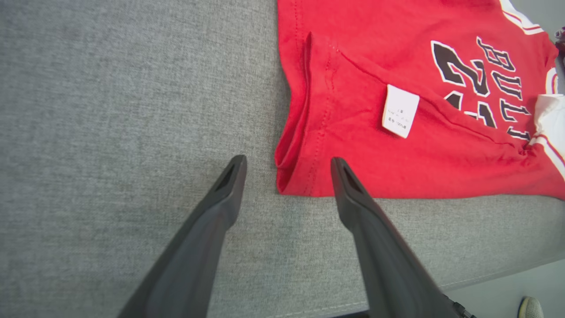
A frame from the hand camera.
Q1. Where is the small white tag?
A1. On the red garment

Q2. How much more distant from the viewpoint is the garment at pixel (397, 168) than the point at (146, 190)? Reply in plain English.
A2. Relative to the camera, the garment at pixel (397, 168) is deeper than the point at (146, 190) by 0.050 m.

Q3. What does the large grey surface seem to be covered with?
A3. Woven fabric

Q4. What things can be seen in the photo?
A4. A red garment with black and white lettering, a small white tag, a grey fabric surface and two dark gripper fingers are in view.

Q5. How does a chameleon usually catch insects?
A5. It shoots out its long, sticky tongue to grab them.

